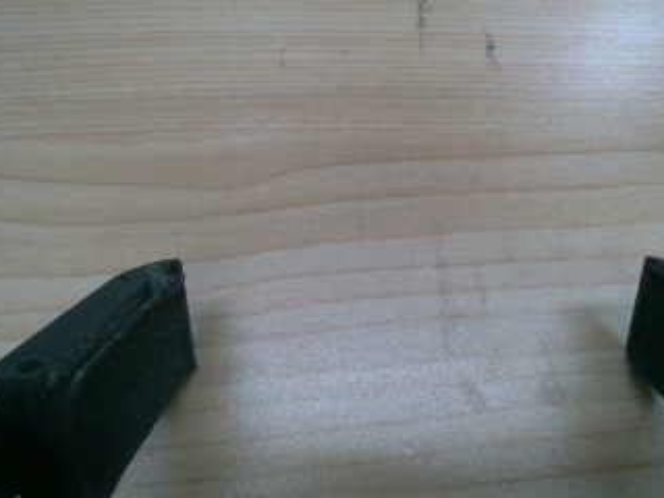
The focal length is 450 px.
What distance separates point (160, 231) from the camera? Maybe 0.122 metres.
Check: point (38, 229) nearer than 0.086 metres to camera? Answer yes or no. no
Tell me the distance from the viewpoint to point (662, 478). It's roughly 0.081 metres from the lens.
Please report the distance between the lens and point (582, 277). 0.110 metres or so.
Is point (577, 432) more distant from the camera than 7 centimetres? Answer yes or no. yes
